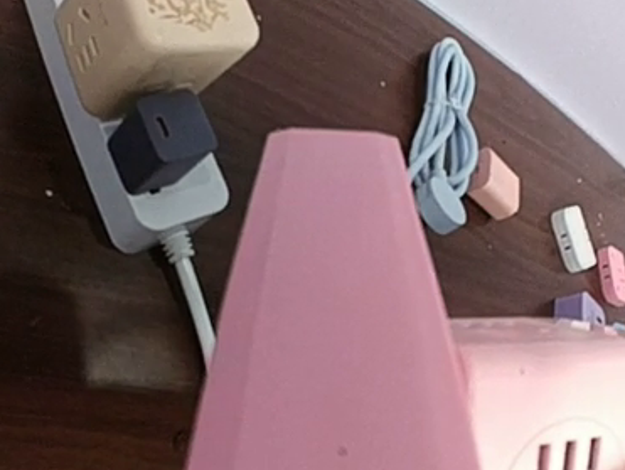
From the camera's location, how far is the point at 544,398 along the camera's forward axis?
0.10 m

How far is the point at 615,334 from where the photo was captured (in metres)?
0.11

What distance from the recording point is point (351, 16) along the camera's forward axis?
420mm

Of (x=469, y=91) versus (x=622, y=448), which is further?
(x=469, y=91)

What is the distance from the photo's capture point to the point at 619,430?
9.9 cm

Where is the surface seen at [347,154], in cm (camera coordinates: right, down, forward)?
(0.7, -1.6, 11.5)

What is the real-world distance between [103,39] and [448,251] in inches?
11.27

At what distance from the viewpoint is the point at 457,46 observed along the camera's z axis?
47.4 centimetres

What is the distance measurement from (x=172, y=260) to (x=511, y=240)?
0.32m

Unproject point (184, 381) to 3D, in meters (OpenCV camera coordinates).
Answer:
(-0.058, 0.065, 0.243)

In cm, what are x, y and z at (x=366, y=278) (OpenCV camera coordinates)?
(0.7, 0.6, 7.7)

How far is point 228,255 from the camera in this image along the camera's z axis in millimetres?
281

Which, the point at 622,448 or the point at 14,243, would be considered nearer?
the point at 622,448

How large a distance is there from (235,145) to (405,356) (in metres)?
0.26

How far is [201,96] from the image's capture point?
0.990ft

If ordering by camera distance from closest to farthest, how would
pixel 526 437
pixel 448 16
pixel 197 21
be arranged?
pixel 526 437 < pixel 197 21 < pixel 448 16

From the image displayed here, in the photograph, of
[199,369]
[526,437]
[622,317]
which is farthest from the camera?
[622,317]

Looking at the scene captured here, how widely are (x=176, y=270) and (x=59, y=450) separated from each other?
0.323ft

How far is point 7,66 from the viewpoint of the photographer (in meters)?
0.23

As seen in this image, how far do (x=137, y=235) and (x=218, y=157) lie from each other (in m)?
0.08

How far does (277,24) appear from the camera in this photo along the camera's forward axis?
1.186ft

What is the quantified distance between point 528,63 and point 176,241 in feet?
1.71

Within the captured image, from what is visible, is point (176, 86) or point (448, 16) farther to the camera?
point (448, 16)
